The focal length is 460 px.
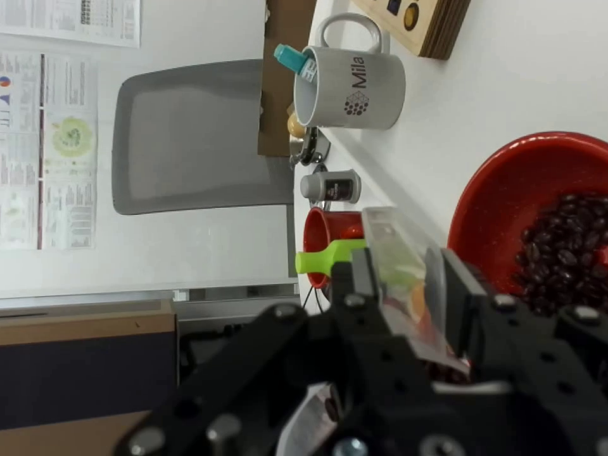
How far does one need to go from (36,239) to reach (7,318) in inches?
57.17

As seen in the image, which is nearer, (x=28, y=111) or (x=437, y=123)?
(x=437, y=123)

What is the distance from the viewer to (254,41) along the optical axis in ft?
8.315

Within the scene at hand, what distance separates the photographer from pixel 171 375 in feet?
2.946

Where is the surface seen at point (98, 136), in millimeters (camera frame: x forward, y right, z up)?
(2239, -980, 437)

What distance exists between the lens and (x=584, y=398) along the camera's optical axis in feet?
0.279

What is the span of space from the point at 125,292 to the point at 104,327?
4.948ft

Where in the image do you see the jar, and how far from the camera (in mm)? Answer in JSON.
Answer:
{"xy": [393, 253], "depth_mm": 165}

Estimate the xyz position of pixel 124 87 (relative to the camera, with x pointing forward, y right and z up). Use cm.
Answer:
(113.8, -43.5, 34.3)

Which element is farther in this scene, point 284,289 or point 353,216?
point 284,289

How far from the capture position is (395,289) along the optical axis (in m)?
0.153

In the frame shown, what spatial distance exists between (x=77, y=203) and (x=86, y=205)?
3.8cm

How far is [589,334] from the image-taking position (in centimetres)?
11.3

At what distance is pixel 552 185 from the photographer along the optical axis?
279 mm

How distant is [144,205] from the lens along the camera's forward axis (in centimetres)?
103.0

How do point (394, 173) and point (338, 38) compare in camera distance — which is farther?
point (338, 38)

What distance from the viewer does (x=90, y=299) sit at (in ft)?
7.252

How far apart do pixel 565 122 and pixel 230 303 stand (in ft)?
3.994
